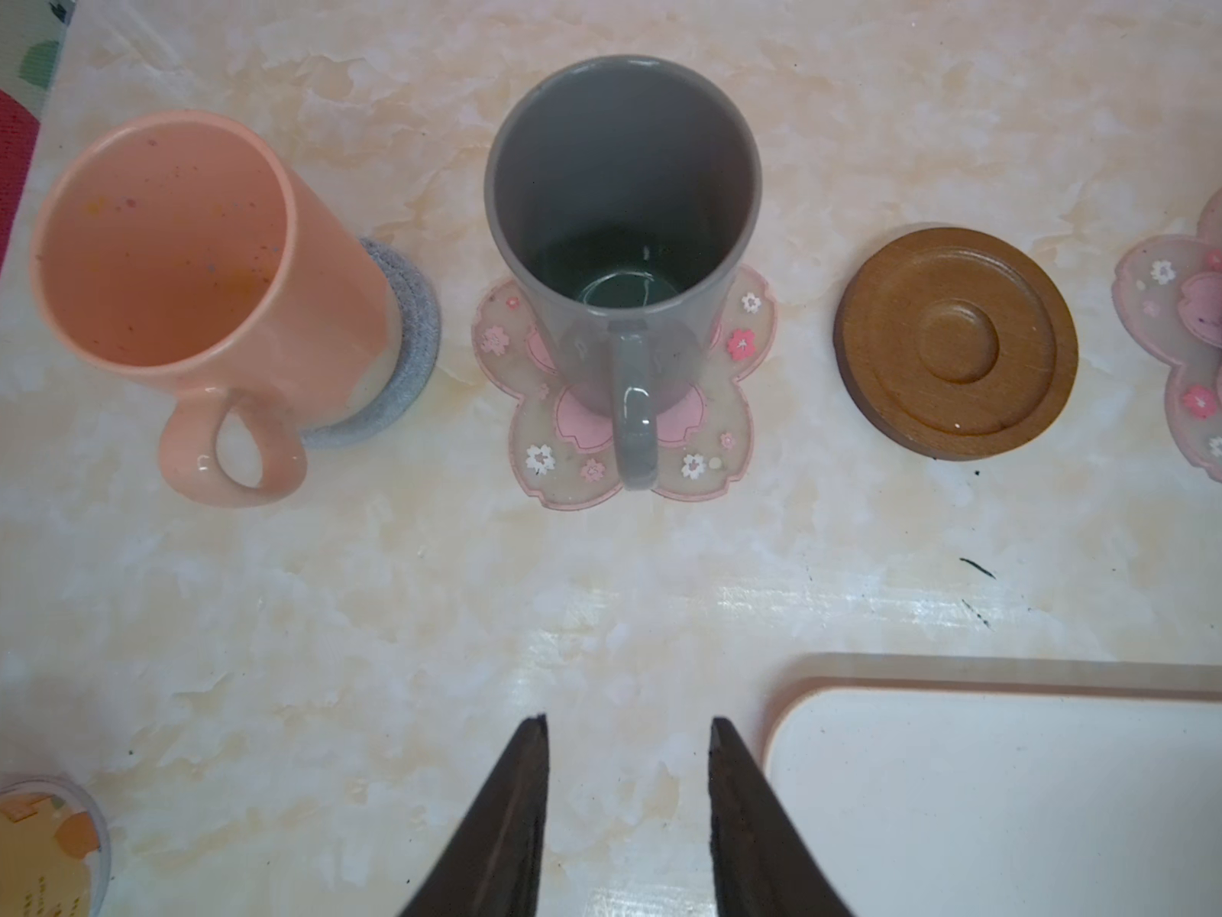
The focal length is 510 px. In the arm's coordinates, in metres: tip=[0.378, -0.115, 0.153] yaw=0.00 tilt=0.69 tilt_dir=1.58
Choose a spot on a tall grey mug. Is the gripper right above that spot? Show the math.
Tall grey mug: pixel (609, 116)
Where the gripper would land: (632, 641)
Error right in the image ≈ -0.005 m
Error up in the image ≈ 0.166 m
Image right, in the arm's axes = (cos(yaw), sin(yaw)) = (cos(0.00), sin(0.00)) = (1.000, 0.000)
Image up, in the arm's axes = (-sin(yaw), cos(yaw)) = (0.000, 1.000)
Move = error right · image right + error up · image up = -0.005 · (1.000, 0.000) + 0.166 · (0.000, 1.000) = (-0.005, 0.166) m
Target = tip + move = (0.378, -0.115) + (-0.005, 0.166) = (0.373, 0.051) m
Distance to move = √((-0.005)² + 0.166²) = 0.166 m
Lined up (within 0.02 m)? 0.166 ≥ 0.02, so no
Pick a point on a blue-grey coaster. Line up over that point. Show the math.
Blue-grey coaster: pixel (370, 422)
Where the gripper would land: (632, 641)
Error right in the image ≈ -0.127 m
Error up in the image ≈ 0.097 m
Image right, in the arm's axes = (cos(yaw), sin(yaw)) = (cos(0.00), sin(0.00)) = (1.000, 0.000)
Image up, in the arm's axes = (-sin(yaw), cos(yaw)) = (0.000, 1.000)
Move = error right · image right + error up · image up = -0.127 · (1.000, 0.000) + 0.097 · (0.000, 1.000) = (-0.127, 0.097) m
Target = tip + move = (0.378, -0.115) + (-0.127, 0.097) = (0.251, -0.018) m
Distance to move = √((-0.127)² + 0.097²) = 0.160 m
Lined up to begin with (within 0.02 m)? 0.160 ≥ 0.02, so no
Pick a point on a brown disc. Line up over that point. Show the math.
Brown disc: pixel (955, 329)
Where the gripper would land: (632, 641)
Error right in the image ≈ 0.160 m
Error up in the image ≈ 0.136 m
Image right, in the arm's axes = (cos(yaw), sin(yaw)) = (cos(0.00), sin(0.00)) = (1.000, 0.000)
Image up, in the arm's axes = (-sin(yaw), cos(yaw)) = (0.000, 1.000)
Move = error right · image right + error up · image up = 0.160 · (1.000, 0.000) + 0.136 · (0.000, 1.000) = (0.160, 0.136) m
Target = tip + move = (0.378, -0.115) + (0.160, 0.136) = (0.538, 0.021) m
Distance to move = √(0.160² + 0.136²) = 0.210 m
Lined up to begin with (within 0.02 m)? 0.210 ≥ 0.02, so no
